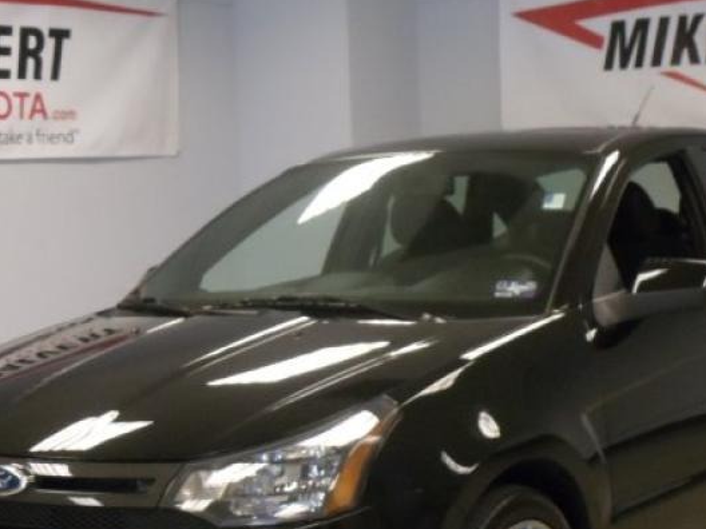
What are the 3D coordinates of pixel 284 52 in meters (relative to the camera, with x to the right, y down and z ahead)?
(-0.35, -1.07, 8.68)

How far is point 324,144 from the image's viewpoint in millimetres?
8582

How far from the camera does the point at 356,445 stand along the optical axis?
3.23 meters

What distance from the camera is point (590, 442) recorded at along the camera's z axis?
12.3 feet

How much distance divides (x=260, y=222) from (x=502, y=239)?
0.79 metres

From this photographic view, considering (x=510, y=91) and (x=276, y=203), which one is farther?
(x=510, y=91)

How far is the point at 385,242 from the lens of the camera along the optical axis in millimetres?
4245

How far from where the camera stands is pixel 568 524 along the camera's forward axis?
12.3 feet

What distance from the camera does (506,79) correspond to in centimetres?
878

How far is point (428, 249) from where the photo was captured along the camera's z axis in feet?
13.6

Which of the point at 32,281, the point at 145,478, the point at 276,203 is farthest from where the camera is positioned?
the point at 32,281

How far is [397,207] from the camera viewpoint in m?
4.33

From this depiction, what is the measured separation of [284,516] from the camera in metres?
3.15

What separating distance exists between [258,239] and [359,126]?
4144 millimetres

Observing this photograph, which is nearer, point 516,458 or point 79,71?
point 516,458

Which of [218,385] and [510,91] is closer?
[218,385]

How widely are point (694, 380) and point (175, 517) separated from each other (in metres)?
1.53

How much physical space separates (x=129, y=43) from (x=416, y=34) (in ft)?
5.37

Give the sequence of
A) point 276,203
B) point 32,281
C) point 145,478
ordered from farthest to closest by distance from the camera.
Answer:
point 32,281 > point 276,203 > point 145,478

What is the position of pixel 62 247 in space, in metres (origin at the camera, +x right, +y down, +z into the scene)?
(-1.33, -0.08, 7.90)

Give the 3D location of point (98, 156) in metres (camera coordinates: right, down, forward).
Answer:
(-1.19, -0.50, 8.09)

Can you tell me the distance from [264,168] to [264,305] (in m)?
4.79

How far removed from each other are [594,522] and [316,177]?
1378mm
